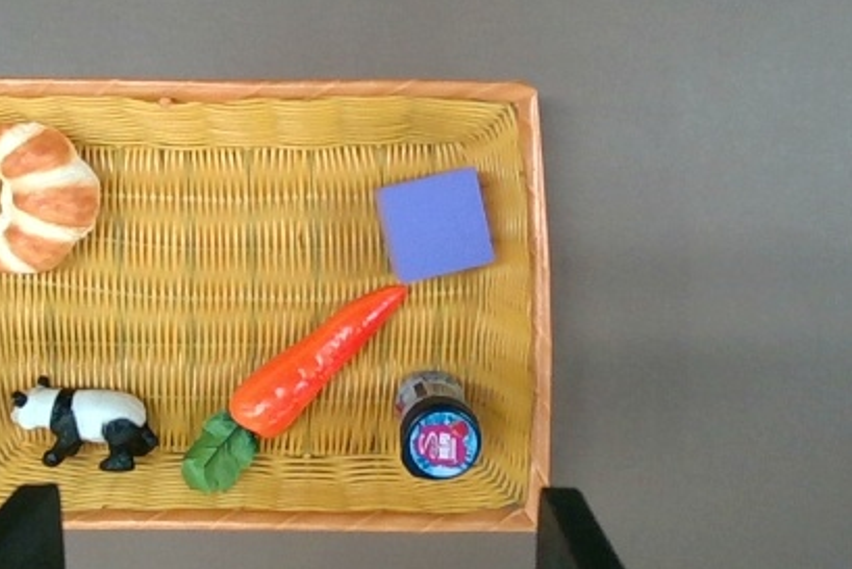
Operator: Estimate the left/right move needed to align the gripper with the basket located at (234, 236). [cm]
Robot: Left: 7 centimetres
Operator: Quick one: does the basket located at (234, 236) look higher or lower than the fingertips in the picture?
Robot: Higher
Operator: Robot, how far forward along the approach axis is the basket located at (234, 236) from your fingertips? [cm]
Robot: Roughly 40 centimetres
